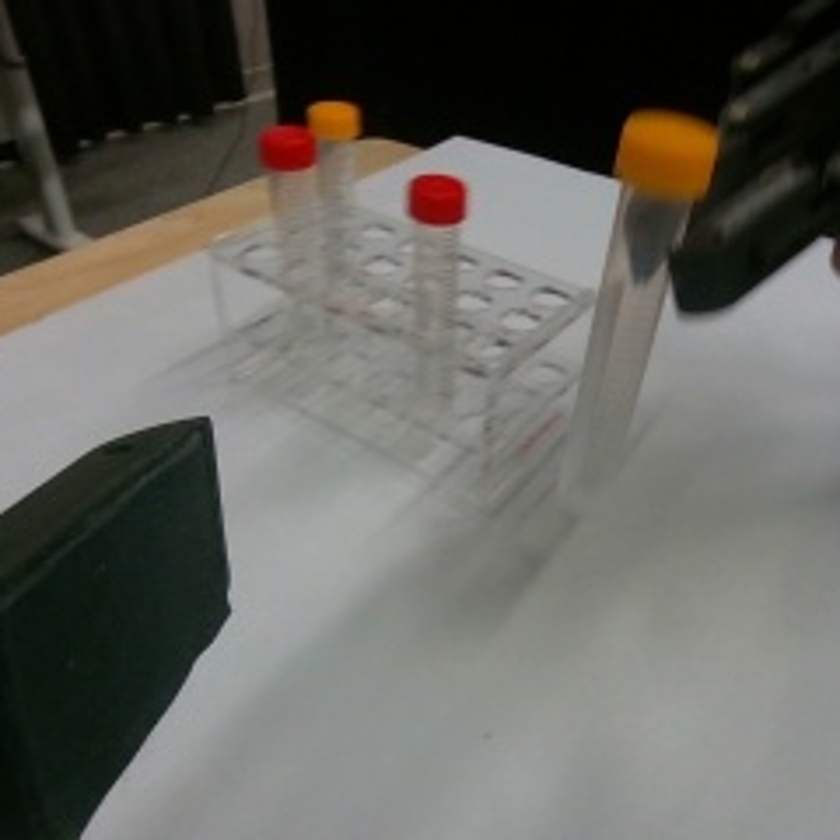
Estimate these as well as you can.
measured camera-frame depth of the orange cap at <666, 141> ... 0.16 m
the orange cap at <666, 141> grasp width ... 0.02 m
